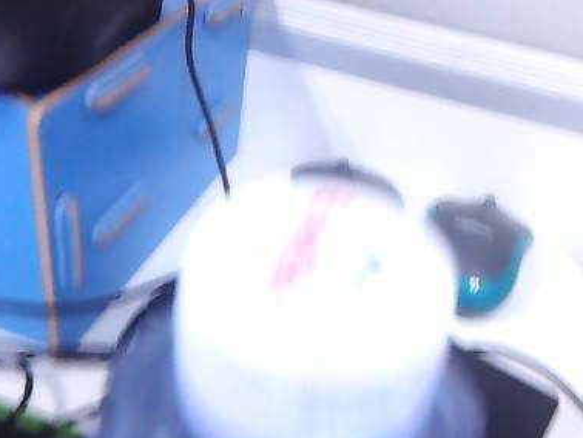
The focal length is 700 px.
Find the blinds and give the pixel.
I can't tell, because I don't see any blinds.
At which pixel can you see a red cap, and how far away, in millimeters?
I can't tell, because I don't see any red cap.
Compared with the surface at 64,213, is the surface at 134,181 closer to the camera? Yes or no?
no
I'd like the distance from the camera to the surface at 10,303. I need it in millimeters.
286 mm
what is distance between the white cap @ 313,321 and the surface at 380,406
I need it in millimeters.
13 mm
